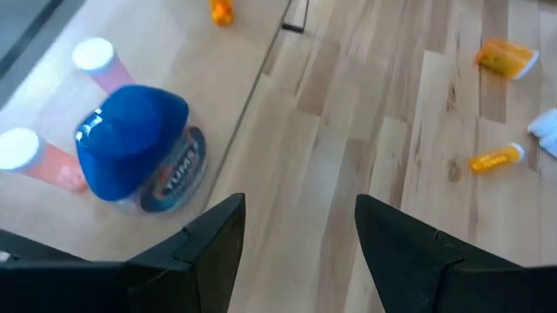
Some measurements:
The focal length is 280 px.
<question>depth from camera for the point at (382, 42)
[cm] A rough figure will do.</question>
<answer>around 46 centimeters</answer>
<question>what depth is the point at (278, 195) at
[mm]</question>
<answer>around 371 millimeters</answer>
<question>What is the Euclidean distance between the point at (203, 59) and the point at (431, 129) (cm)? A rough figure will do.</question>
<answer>around 33 centimeters</answer>
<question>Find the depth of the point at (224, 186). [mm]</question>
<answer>around 373 millimeters</answer>
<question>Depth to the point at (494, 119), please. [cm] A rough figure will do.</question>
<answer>around 42 centimeters</answer>
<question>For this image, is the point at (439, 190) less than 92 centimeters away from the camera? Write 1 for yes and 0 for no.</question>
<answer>1</answer>
